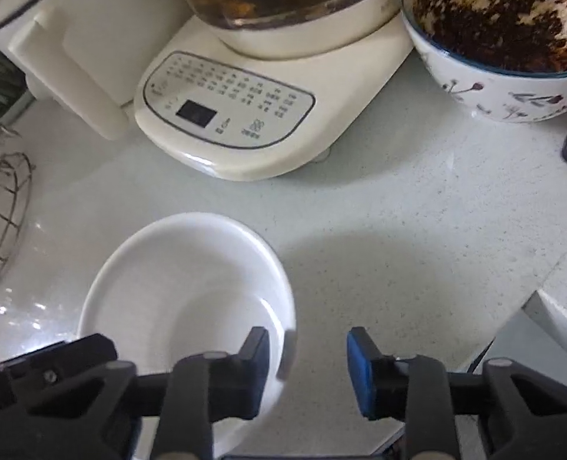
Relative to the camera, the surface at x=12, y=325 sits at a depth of 30 cm.
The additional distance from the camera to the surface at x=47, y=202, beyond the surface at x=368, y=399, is 24 cm.
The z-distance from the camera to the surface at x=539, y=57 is 22 cm.
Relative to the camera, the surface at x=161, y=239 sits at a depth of 22 cm.
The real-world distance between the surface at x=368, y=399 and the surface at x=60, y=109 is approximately 43 cm.
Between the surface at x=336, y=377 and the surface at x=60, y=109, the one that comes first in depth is the surface at x=336, y=377.
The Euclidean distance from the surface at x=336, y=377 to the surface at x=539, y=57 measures 22 cm.
